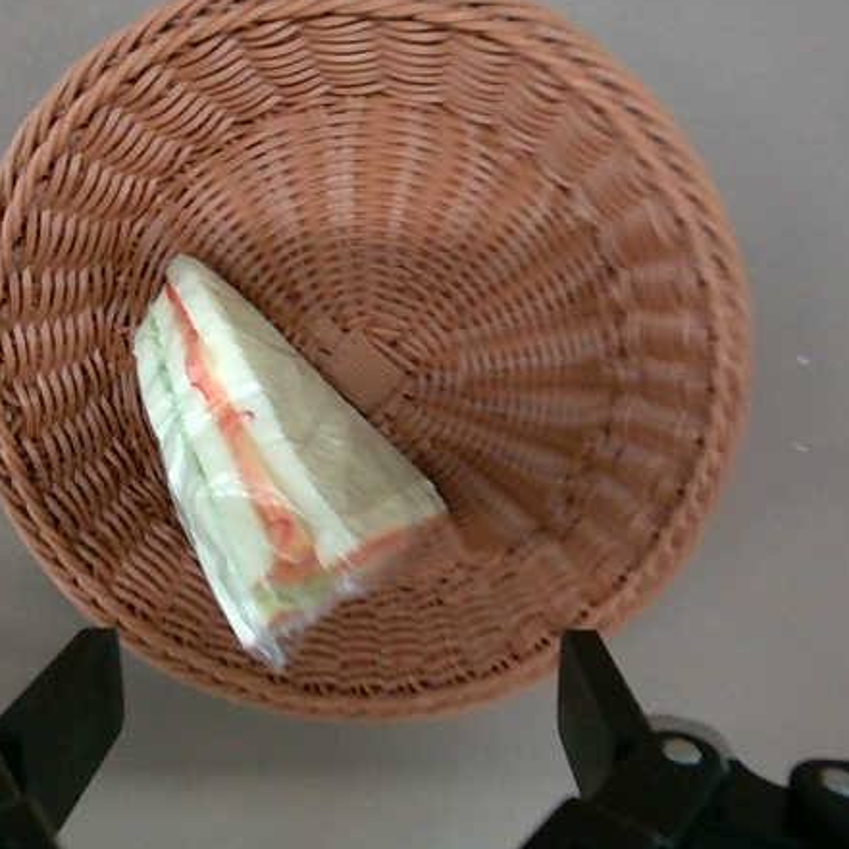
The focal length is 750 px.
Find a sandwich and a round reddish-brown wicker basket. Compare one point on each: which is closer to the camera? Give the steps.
Sandwich: at (285, 459), depth: about 23.5 cm
Round reddish-brown wicker basket: at (590, 218), depth: about 29.4 cm
Compare the depths: 23.5 < 29.4
Closer: sandwich
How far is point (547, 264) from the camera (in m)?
0.303
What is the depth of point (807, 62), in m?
0.292
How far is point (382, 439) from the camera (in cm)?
30.7
